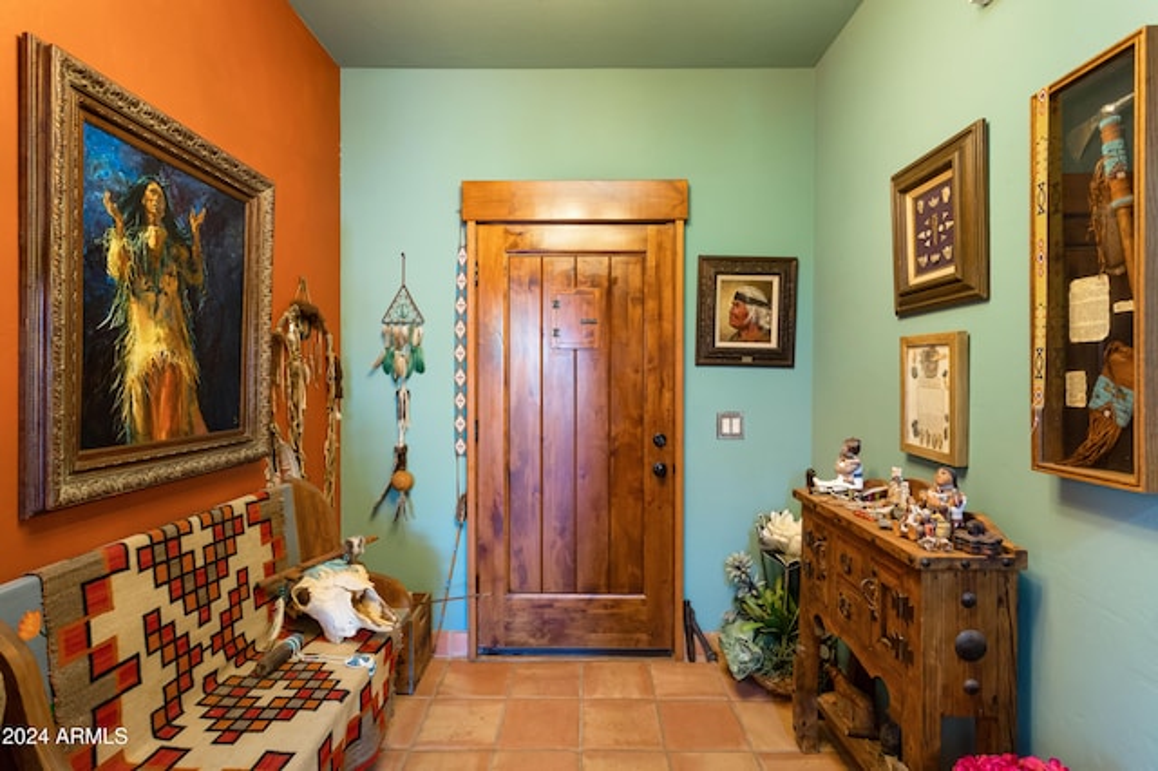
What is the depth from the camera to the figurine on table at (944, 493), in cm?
137.2
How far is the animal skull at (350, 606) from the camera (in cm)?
178.1
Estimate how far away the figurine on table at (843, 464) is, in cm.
185.2
